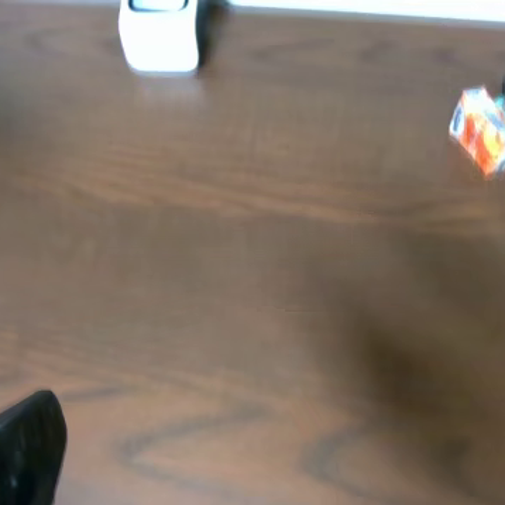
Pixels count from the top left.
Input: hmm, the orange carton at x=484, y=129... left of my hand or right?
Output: right
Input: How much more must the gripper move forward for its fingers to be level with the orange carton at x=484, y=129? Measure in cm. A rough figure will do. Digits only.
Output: 37
